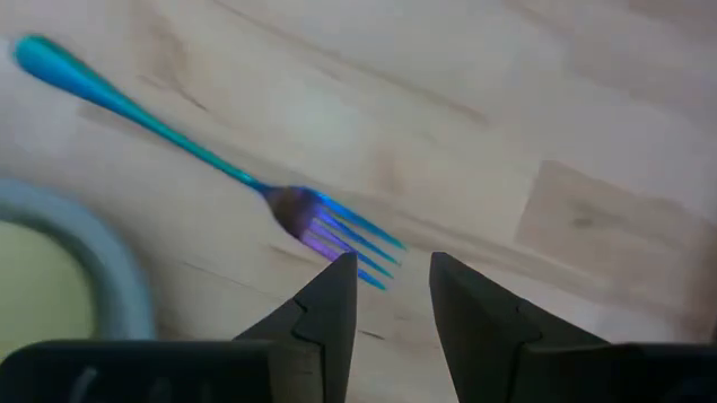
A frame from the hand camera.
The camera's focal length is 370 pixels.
From where this photo was taken, how far away is the spot at (646, 374) (cm)?
=> 3.6 cm
Has the spot at (559, 157) got more than 30 cm of space between it and the camera? (yes/no)
=> no
How far does the camera sit from the spot at (210, 38) (cm)?
=> 18.1 cm
4 cm: is the spot at (512, 303) farther than that from the camera? (yes/no)
=> yes
What depth would a depth sensor at the camera report for the spot at (71, 50) (cm)?
=> 17.9 cm
